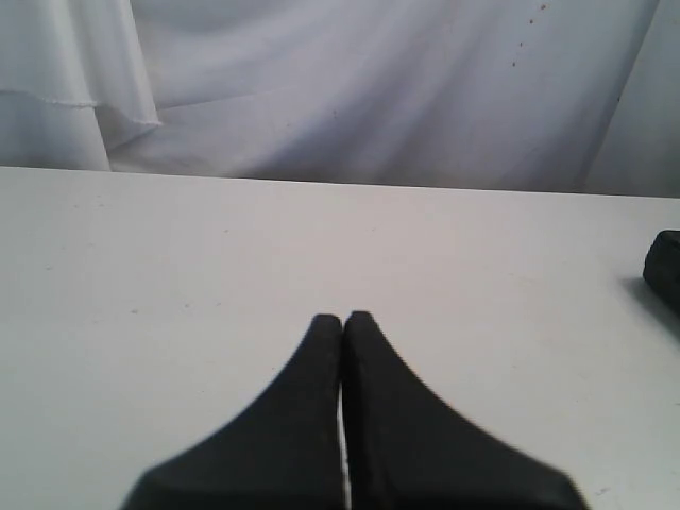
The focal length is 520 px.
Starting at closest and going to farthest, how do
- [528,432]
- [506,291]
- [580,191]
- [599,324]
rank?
[528,432]
[599,324]
[506,291]
[580,191]

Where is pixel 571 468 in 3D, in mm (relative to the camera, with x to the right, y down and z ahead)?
(146, 149, 332)

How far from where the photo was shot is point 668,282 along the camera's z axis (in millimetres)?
483

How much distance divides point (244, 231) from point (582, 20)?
616mm

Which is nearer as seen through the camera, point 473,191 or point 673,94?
point 473,191

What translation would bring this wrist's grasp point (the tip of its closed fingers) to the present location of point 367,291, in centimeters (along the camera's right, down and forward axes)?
(2.5, 2.5, 37.0)

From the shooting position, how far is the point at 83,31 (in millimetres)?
761

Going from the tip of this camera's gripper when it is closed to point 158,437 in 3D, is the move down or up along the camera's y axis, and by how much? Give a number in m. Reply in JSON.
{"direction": "down", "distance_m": 0.100}

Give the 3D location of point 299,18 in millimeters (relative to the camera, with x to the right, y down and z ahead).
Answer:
(-59, -323, 798)

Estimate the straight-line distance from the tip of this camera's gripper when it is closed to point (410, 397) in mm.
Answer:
42

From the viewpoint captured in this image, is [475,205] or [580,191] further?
[580,191]

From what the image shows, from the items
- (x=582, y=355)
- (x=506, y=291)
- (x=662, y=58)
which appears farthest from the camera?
(x=662, y=58)

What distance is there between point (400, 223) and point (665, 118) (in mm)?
509

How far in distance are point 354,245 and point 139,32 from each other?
51.6 centimetres

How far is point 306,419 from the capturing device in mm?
73

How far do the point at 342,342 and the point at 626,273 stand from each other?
532mm

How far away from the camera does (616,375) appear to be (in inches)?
16.08

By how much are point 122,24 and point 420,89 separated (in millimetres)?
455

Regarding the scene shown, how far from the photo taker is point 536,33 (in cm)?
81.9

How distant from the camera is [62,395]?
36.5 centimetres

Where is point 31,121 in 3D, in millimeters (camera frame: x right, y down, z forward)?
(-453, -162, 780)

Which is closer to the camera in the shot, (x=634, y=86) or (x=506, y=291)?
(x=506, y=291)

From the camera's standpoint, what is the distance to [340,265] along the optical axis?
53.0 centimetres

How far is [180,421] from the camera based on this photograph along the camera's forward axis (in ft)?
1.146

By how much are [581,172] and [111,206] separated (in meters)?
0.753

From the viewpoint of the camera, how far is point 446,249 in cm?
56.9

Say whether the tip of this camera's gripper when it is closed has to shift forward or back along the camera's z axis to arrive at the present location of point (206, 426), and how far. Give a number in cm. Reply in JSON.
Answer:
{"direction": "forward", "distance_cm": 22.7}
